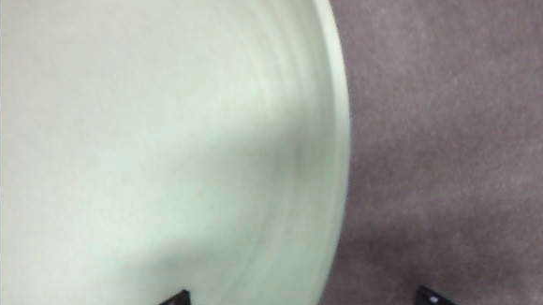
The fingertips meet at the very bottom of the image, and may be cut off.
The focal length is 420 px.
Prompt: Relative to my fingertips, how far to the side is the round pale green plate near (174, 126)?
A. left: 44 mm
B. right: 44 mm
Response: A

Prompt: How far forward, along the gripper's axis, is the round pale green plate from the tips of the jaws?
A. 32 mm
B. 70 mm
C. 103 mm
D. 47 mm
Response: A

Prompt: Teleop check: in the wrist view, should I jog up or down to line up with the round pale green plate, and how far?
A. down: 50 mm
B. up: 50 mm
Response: B

